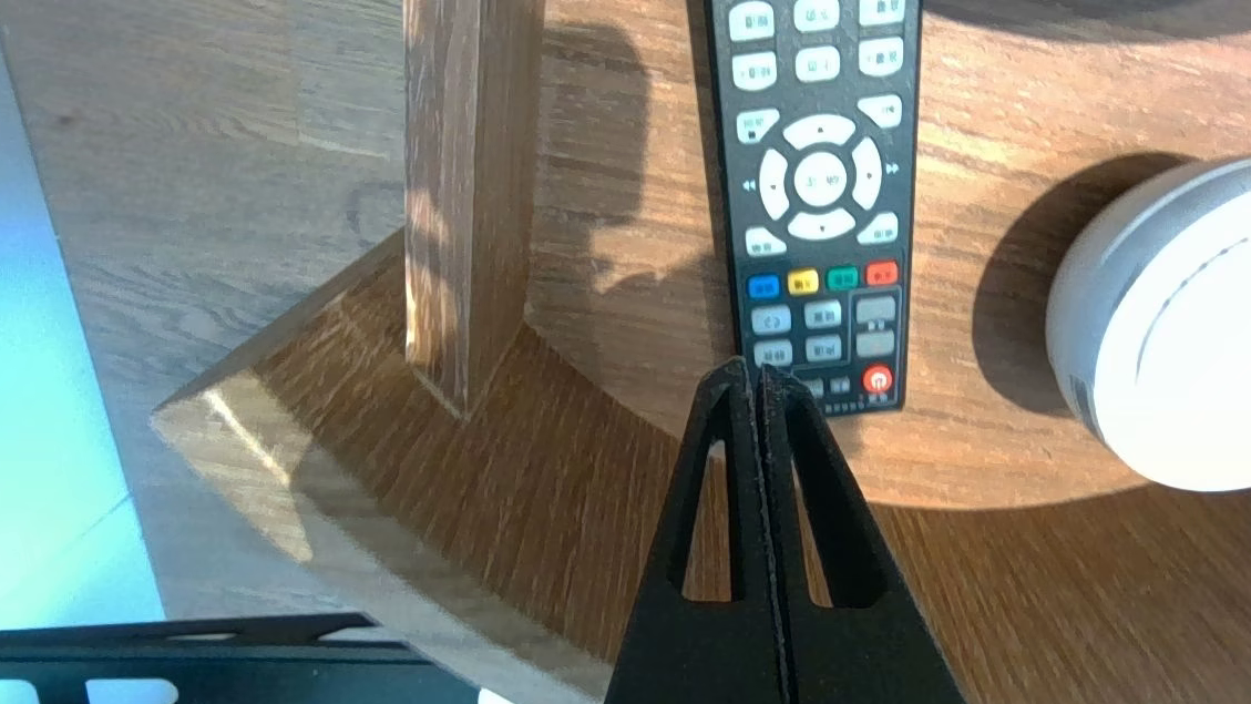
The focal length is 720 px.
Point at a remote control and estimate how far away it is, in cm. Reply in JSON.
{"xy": [812, 57], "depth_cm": 16.3}
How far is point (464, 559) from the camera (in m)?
0.132
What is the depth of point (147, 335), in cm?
73.1
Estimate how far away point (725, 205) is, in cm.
18.2
